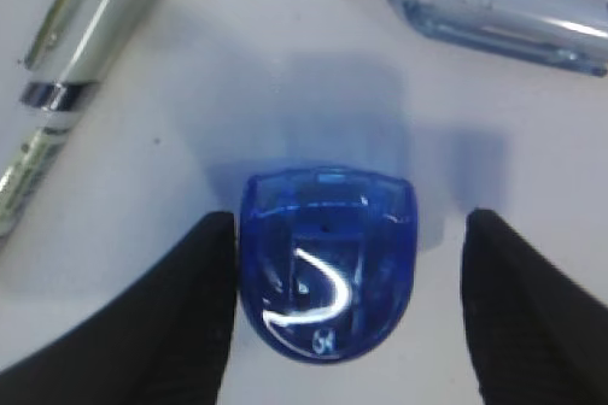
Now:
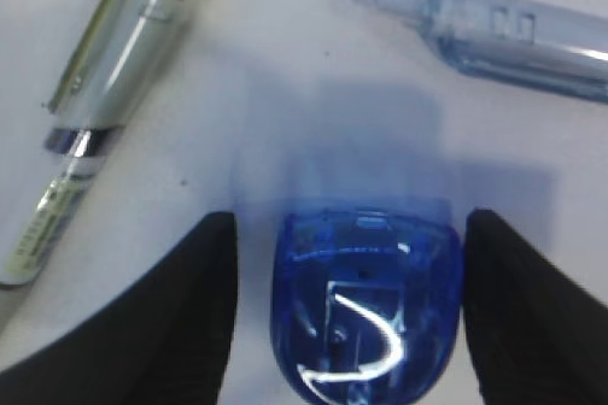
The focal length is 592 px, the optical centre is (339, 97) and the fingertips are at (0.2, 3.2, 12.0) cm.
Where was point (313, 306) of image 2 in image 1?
[277, 260]
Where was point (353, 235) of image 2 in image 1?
[314, 191]
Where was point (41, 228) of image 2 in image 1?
[16, 181]
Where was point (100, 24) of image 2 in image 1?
out of view
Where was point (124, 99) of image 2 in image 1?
[100, 54]
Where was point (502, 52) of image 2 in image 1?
[463, 16]
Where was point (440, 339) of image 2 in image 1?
[399, 284]
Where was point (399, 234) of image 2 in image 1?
[358, 188]
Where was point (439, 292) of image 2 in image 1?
[397, 242]
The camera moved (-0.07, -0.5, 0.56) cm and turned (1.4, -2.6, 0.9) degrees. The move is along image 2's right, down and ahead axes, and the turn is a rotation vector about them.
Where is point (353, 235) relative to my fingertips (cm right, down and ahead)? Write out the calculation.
In image 1: (314, 191)
Lens distortion: small
With the camera's turn undone = (314, 191) rotated by (-1.4, 2.6, -0.9) degrees = (342, 206)
Disparity in y = 206 - 235 = -29 px
Pixels from centre = 206 - 97 = 109 px
Depth = (focal length × move down - pixels from centre × move ahead) / disparity = (592 × (-0.5) - 109 × 0.56) / (-29) = (-296 - 61.04) / (-29) = -357.04 / (-29) = 12.3 cm
Right of the camera = (x - centre x) × depth / focal length = (353 - 339) × 12.3 / 592 = 0.3 cm
Down from the camera = (y - centre y) × depth / focal length = (235 - 97) × 12.3 / 592 = 2.9 cm
From the fingertips = (right, down, depth) - fingertips = (0.3, 2.9, 12.3) - (0.2, 3.2, 12.0) = (0.1, -0.3, 0.3) cm
Between the fingers? yes
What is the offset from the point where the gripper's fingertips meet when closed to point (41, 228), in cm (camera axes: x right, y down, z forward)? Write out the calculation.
In image 1: (16, 181)
Lens distortion: small
With the camera's turn undone = (16, 181) rotated by (-1.4, 2.6, -0.9) degrees = (50, 198)
Disparity in y = 198 - 228 = -30 px
Pixels from centre = 198 - 97 = 101 px
Depth = (focal length × move down - pixels from centre × move ahead) / disparity = (592 × (-0.5) - 101 × 0.56) / (-30) = (-296 - 56.56) / (-30) = -352.56 / (-30) = 11.8 cm
Right of the camera = (x - centre x) × depth / focal length = (41 - 339) × 11.8 / 592 = -5.9 cm
Down from the camera = (y - centre y) × depth / focal length = (228 - 97) × 11.8 / 592 = 2.6 cm
From the fingertips = (right, down, depth) - fingertips = (-5.9, 2.6, 11.8) - (0.2, 3.2, 12.0) = (-6.1, -0.6, -0.2) cm
Between the fingers? no
